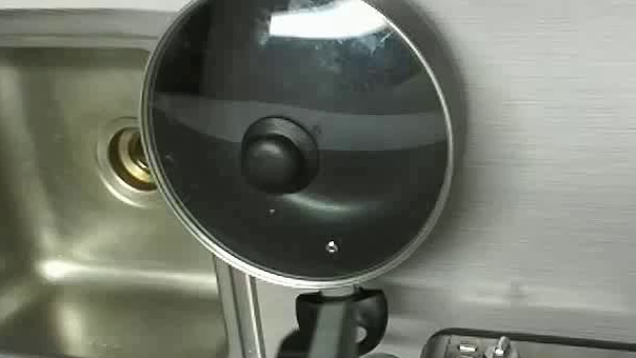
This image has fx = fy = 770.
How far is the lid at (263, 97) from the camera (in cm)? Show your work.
Actual size ~ 23.8 cm
Edge pixels: (180, 14), (413, 247)
Size in pixels = sqrt((413 - 180)**2 + (247 - 14)**2) = 330 px
Distance = focal length * actual size / size in pixels = 770 * 23.8 / 330 = 55.5 cm
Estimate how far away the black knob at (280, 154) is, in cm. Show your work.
Actual size ~ 5.4 cm
Edge pixels: (280, 117), (280, 194)
Size in pixels = 194 - 117 = 77 px
Distance = focal length * actual size / size in pixels = 770 * 5.4 / 77 = 54.0 cm
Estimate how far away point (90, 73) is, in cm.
81.0
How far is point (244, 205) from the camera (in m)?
0.615
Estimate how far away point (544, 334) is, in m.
0.744
